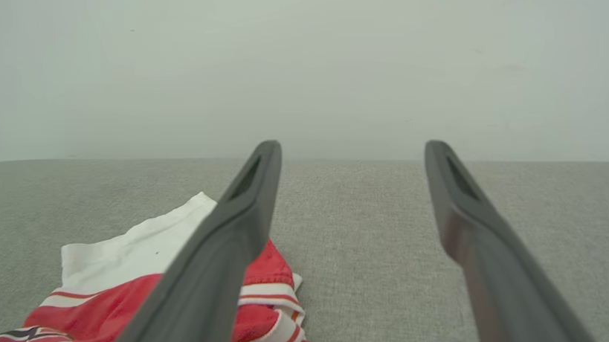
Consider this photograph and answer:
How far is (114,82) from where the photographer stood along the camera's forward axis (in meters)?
0.724

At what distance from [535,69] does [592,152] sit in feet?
0.606

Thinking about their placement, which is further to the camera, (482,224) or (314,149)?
(314,149)

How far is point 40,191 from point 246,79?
13.21 inches

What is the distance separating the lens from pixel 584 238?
0.941ft

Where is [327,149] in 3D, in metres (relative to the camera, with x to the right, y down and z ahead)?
(0.043, -0.041, 0.681)

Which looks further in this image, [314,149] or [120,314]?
[314,149]

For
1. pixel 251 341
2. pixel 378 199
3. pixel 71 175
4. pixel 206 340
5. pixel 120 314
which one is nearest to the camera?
pixel 206 340

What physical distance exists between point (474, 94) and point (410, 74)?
11.0 cm

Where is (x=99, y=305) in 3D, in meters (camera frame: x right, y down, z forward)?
(-0.139, 0.091, 0.270)

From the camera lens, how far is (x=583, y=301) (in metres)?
0.237

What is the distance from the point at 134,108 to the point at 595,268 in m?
0.764

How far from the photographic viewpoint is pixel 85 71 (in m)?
0.729

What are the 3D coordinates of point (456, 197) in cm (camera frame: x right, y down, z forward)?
(3.5, 0.6, 8.1)

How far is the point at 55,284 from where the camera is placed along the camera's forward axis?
324 millimetres

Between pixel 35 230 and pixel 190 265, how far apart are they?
0.411 m

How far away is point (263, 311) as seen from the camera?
218mm

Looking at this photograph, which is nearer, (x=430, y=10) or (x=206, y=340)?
(x=206, y=340)

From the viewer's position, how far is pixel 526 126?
56.6 centimetres

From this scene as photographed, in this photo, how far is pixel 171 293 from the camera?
2.75 inches

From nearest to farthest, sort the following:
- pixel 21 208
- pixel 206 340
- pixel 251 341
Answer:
pixel 206 340, pixel 251 341, pixel 21 208

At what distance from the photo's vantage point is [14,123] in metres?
0.846

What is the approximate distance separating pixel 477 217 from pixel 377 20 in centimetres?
53.4
